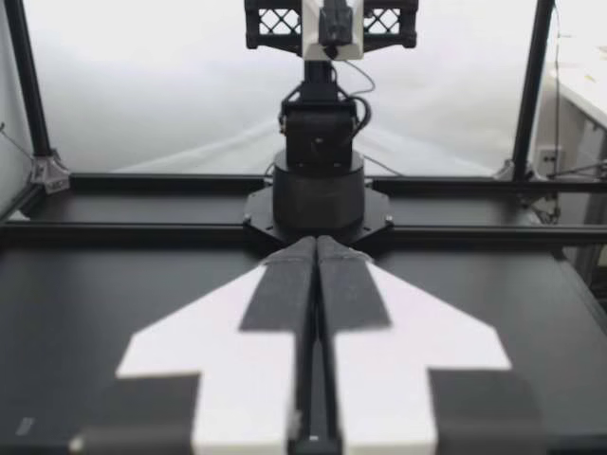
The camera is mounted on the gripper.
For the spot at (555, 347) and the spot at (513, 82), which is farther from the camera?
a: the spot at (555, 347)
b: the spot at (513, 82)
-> b
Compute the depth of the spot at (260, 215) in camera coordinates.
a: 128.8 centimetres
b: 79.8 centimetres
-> b
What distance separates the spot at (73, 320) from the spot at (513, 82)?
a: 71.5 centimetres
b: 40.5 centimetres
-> a
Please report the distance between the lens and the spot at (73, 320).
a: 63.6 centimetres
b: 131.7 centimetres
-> a
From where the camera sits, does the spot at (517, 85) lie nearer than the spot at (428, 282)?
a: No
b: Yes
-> a
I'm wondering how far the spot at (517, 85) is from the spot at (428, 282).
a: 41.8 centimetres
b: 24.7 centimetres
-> a
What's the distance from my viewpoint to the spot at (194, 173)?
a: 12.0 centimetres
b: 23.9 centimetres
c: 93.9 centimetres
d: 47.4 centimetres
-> c
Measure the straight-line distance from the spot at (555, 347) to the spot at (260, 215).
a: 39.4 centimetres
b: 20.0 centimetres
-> a
